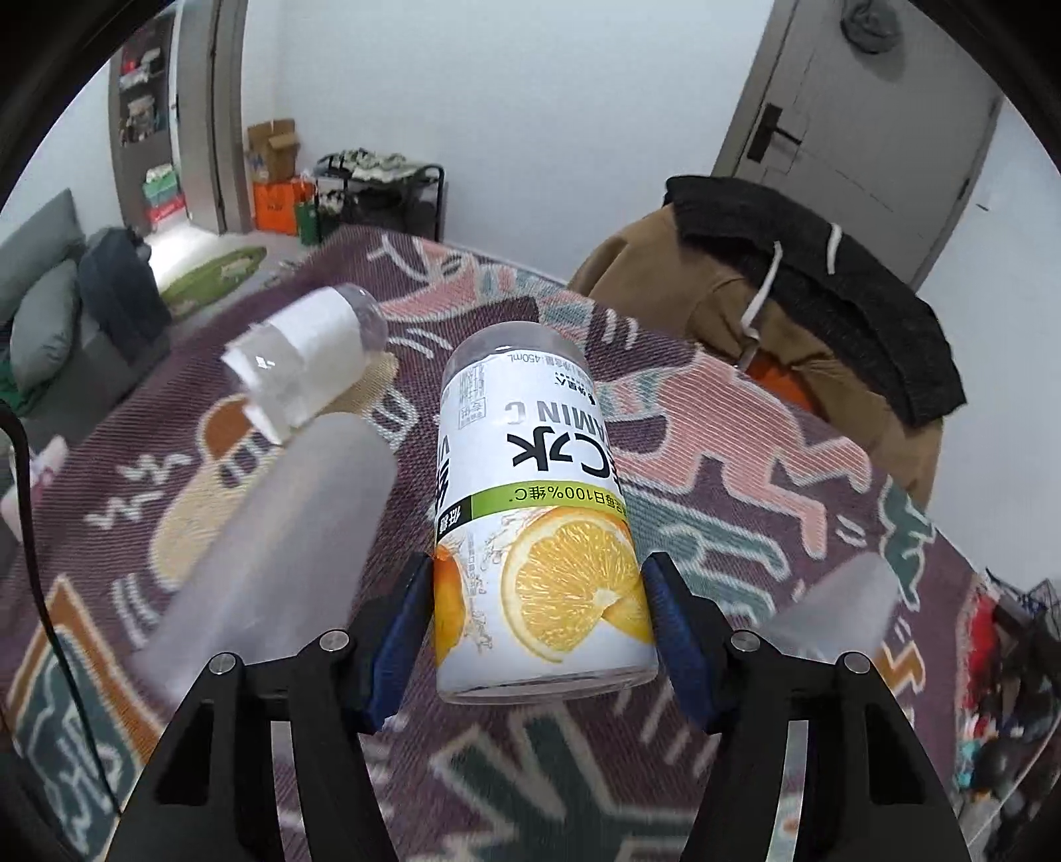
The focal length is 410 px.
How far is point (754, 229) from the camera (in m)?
0.39
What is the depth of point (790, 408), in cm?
27.8
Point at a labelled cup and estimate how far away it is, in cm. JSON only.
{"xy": [541, 530], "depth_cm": 9.8}
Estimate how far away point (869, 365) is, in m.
0.36
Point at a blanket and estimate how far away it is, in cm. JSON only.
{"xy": [762, 464], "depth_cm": 28.5}
